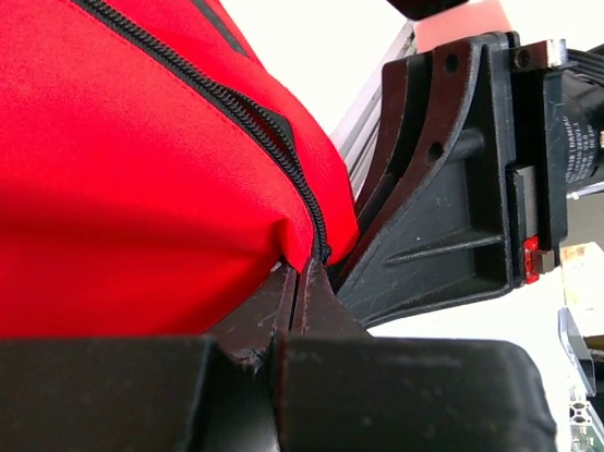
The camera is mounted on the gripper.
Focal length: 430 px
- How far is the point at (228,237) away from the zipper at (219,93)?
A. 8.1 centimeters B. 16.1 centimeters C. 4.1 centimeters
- C
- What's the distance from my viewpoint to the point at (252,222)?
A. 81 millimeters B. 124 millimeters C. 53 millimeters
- B
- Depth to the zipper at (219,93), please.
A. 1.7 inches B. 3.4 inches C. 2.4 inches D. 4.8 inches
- D
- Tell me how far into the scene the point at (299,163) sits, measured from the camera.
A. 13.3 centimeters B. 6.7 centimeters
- A
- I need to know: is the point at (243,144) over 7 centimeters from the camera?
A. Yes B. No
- A
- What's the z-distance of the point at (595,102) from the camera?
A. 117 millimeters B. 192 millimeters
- B
